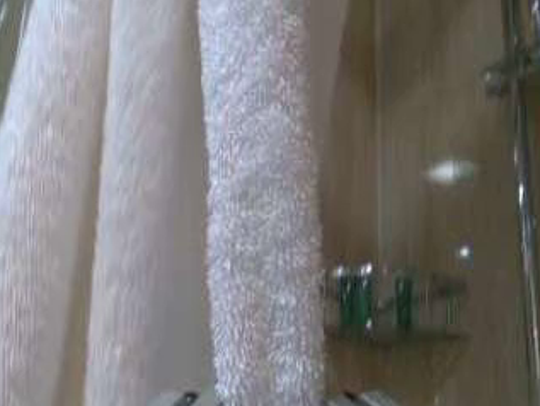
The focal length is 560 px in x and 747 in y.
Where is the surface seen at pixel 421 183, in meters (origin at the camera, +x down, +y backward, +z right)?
(-0.028, -1.085, 0.288)

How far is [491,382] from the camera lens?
879mm

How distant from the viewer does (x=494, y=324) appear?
2.923ft

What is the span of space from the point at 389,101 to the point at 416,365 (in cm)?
42.3

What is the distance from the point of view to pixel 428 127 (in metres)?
1.089

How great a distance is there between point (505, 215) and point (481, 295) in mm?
104

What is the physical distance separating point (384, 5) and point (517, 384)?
26.87 inches

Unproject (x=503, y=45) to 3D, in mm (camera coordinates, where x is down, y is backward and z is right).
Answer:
(-197, -946, 386)

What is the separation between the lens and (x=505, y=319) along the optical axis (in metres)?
0.876

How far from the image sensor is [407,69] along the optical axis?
1162 millimetres

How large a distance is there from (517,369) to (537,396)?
58 mm

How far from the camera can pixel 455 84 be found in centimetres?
104.3

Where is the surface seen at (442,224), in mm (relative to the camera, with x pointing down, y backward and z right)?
(29, -1020, 307)

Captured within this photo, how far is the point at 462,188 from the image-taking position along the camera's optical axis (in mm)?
993

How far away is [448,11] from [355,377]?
554 mm

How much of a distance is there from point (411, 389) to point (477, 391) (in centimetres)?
14.1

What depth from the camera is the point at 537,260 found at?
82.0 cm

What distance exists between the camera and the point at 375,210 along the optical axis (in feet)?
3.833
